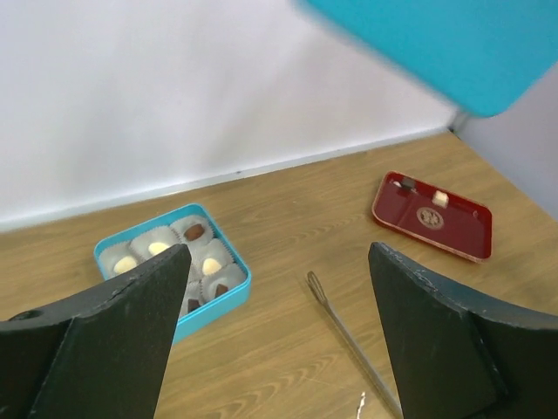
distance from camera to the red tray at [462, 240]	27 inches
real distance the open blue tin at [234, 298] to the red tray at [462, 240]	19 inches
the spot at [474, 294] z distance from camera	4 inches
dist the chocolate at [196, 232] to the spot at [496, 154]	31 inches
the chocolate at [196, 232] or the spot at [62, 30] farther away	the chocolate at [196, 232]
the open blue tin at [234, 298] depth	20 inches
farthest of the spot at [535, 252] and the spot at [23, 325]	the spot at [535, 252]
